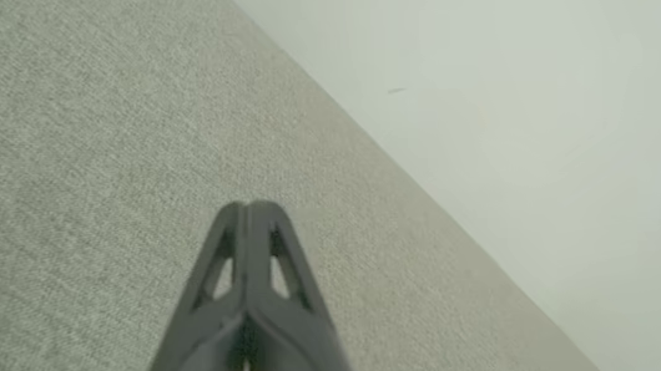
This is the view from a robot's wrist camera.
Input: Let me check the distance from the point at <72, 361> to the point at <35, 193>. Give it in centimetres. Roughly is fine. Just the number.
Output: 5
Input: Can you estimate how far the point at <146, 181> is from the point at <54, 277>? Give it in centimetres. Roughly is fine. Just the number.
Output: 6
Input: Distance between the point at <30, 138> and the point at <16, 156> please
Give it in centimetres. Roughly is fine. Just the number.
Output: 1
